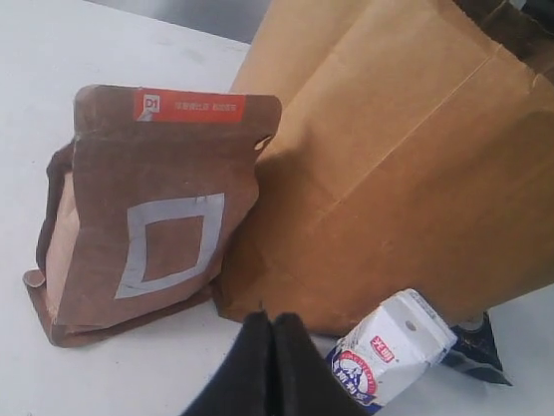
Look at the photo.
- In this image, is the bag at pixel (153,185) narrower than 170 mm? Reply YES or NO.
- YES
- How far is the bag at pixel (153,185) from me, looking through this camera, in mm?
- 254 mm
